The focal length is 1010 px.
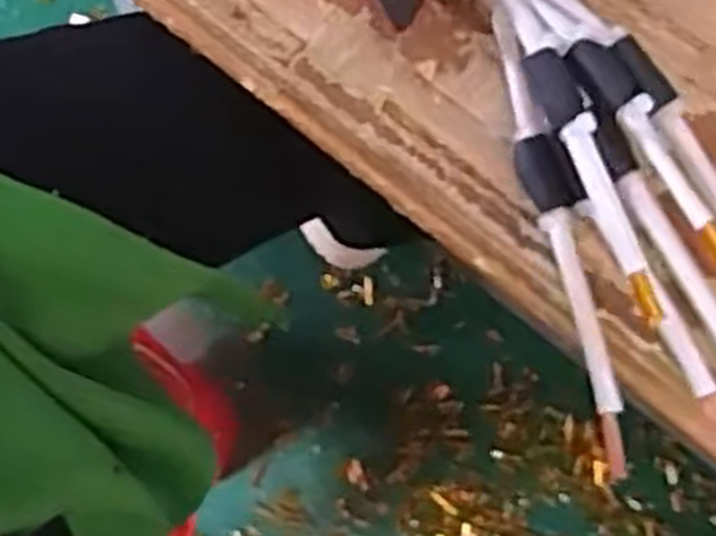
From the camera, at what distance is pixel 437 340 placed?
3.769ft

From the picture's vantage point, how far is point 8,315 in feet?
1.620

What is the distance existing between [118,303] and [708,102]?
1.018 ft

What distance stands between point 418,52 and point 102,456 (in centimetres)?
29.3

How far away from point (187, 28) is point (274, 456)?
2.331ft

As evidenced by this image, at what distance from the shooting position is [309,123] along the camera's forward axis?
1.460 feet

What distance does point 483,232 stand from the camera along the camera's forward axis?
42.9cm

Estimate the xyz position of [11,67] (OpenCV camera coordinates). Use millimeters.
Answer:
(-189, -109, 536)

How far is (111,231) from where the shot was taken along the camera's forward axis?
19.68 inches

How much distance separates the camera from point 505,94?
1.439 ft

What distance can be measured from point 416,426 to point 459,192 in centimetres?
71.6

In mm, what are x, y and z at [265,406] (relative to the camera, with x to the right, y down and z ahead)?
(-100, 143, 1112)

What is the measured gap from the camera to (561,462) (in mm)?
1118

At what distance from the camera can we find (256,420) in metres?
1.105

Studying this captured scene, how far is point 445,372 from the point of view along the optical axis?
3.749 feet

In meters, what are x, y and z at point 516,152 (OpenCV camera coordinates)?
(0.066, -0.050, 0.427)
